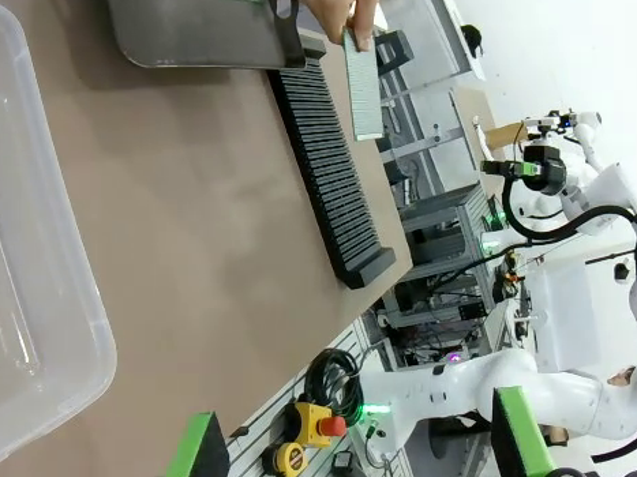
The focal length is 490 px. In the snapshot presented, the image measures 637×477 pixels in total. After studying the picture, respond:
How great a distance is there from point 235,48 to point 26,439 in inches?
22.03

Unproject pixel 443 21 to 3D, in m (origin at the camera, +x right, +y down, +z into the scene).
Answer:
(0.828, -1.446, 3.000)

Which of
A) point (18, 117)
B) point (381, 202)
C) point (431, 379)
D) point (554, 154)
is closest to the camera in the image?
point (18, 117)

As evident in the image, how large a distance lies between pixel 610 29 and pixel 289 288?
3736mm

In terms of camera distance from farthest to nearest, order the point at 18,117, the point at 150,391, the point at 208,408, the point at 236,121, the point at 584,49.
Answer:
the point at 584,49
the point at 236,121
the point at 208,408
the point at 150,391
the point at 18,117

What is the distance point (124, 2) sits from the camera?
0.498m

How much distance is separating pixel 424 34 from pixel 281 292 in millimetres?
3491

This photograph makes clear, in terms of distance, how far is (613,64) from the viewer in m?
3.223

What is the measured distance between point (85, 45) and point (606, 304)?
3988 mm

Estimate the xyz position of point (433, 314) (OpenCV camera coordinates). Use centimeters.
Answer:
(65.8, 42.8, 276.3)

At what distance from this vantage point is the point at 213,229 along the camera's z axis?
636mm

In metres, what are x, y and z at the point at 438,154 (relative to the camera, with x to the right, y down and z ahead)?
(0.968, -0.684, 3.891)

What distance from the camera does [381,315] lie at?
299.1 cm

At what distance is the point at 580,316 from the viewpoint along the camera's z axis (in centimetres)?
234.3

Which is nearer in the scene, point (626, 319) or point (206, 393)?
point (206, 393)

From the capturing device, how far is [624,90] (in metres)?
3.246

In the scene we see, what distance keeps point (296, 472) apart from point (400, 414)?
0.310m

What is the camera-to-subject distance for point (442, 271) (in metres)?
2.587

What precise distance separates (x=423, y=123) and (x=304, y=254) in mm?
3329

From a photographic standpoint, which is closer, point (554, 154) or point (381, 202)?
point (554, 154)

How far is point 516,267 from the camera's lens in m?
2.717

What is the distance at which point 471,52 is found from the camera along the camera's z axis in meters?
3.086

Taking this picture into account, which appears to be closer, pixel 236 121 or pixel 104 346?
pixel 104 346
